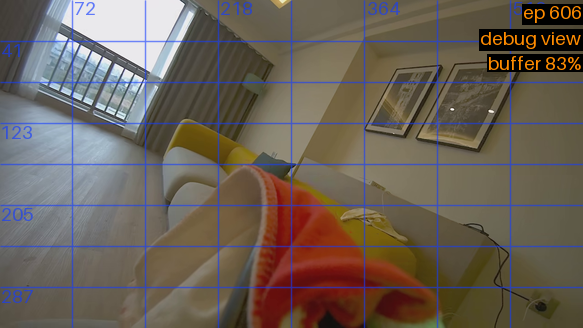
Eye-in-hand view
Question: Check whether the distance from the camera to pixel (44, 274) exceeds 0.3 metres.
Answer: yes

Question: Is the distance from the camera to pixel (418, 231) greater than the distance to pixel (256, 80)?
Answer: no

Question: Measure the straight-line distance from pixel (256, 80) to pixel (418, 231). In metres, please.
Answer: The estimated distance from pixel (418, 231) to pixel (256, 80) is 2.95 metres.

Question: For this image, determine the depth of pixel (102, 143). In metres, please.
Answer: The camera sees pixel (102, 143) at a depth of 2.27 metres.

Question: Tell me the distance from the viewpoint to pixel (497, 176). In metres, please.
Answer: The z-distance from the camera to pixel (497, 176) is 1.19 metres.

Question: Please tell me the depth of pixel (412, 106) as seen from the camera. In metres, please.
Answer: From where the picture was taken, pixel (412, 106) is about 1.73 metres away.

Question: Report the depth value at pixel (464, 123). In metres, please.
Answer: From the viewpoint of this photo, pixel (464, 123) is 1.41 metres away.

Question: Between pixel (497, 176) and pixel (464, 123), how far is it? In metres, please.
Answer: Between pixel (464, 123) and pixel (497, 176), the distance is 0.39 metres.

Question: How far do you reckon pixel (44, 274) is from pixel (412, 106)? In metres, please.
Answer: The Euclidean distance from pixel (44, 274) to pixel (412, 106) measures 2.20 metres.

